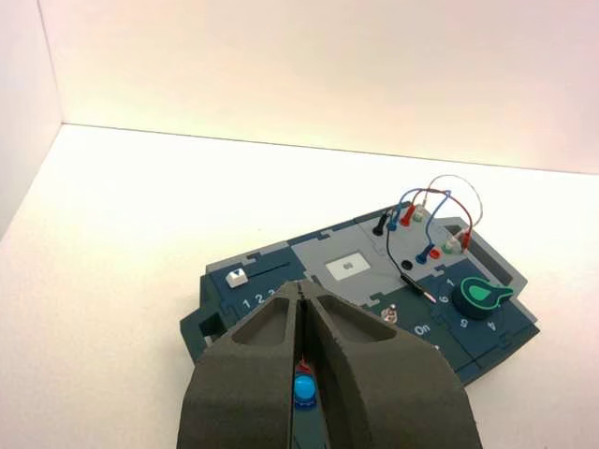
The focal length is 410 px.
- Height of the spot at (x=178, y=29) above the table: 181 millimeters.
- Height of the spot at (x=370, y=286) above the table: 86 millimeters.
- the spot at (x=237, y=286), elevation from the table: 88 millimeters.
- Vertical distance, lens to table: 438 millimeters.
